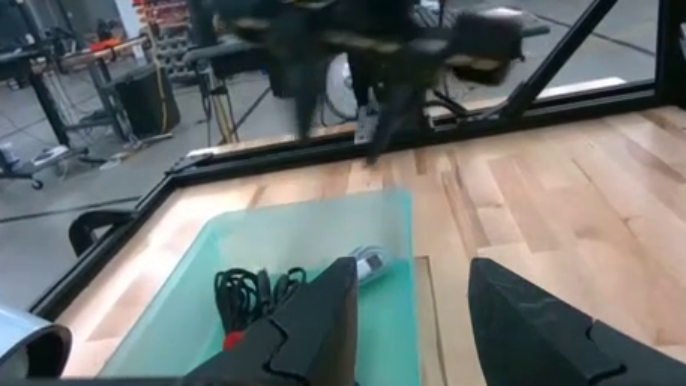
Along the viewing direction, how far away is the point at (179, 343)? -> 38.1 centimeters
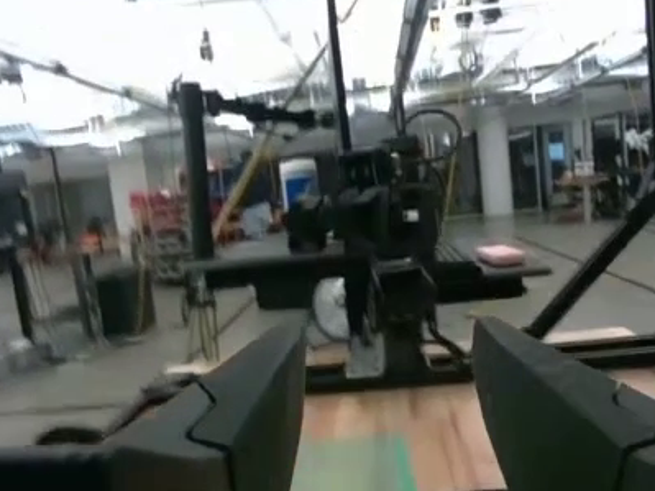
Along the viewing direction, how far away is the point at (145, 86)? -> 438.8 centimeters
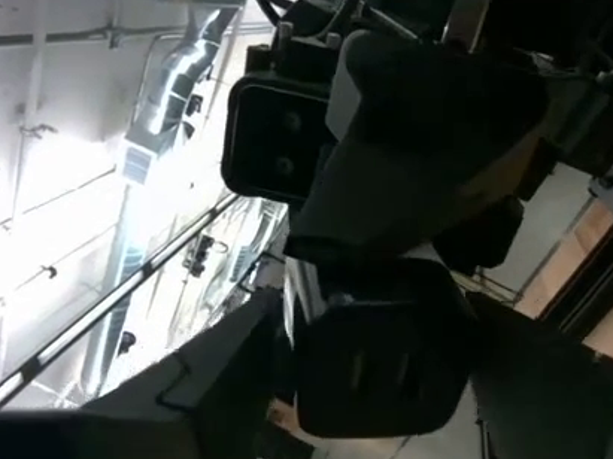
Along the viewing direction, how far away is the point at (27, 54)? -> 262.2 centimeters
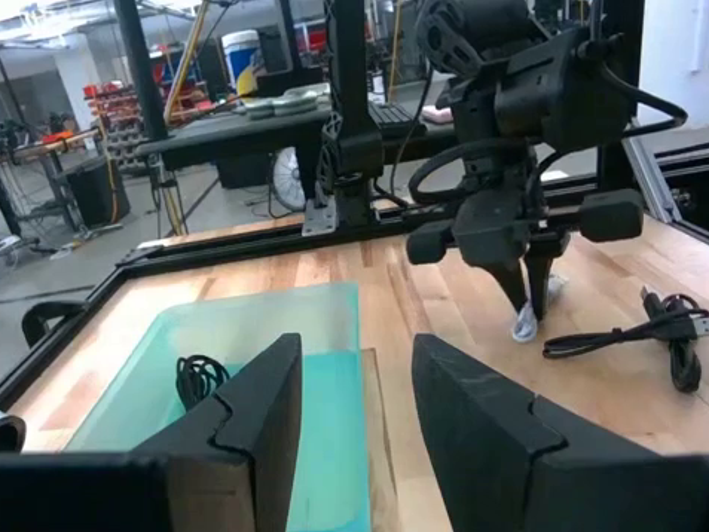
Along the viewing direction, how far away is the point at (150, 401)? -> 41.2 centimeters
